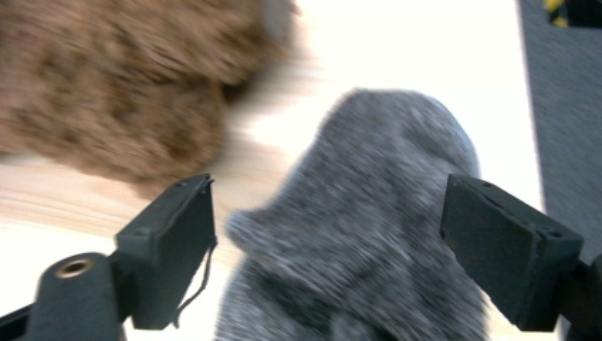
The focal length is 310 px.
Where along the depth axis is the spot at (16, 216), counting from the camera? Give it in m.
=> 0.221 metres.
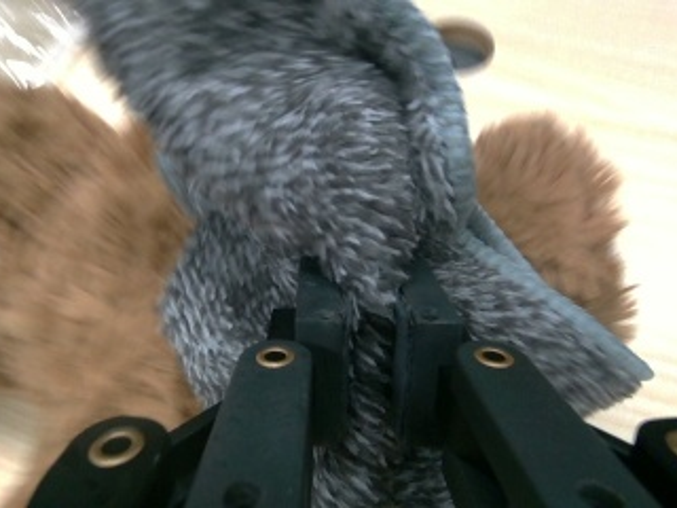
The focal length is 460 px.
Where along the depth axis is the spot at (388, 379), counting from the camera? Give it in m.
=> 0.088 metres.
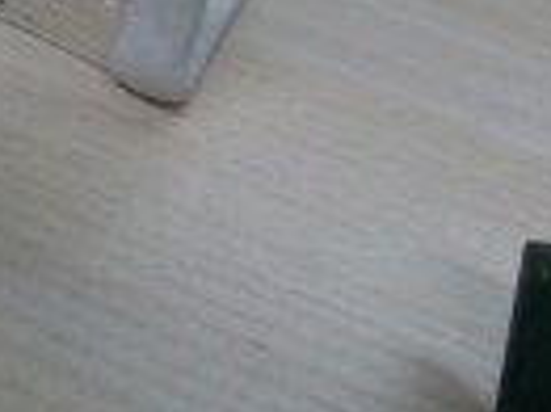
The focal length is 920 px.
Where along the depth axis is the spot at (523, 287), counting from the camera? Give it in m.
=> 0.092 metres.
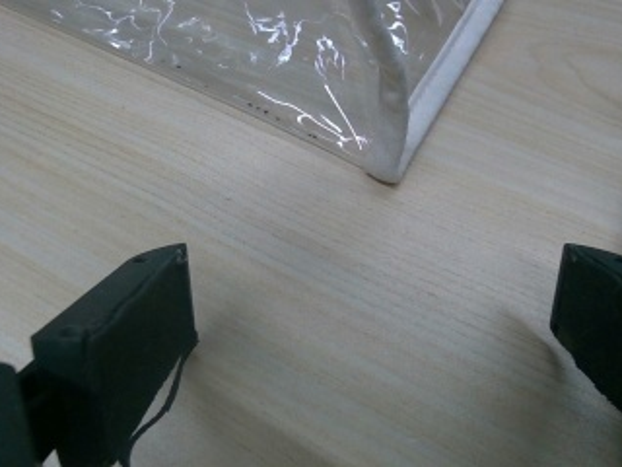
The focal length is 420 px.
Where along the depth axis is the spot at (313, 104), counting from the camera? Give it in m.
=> 0.143 metres.
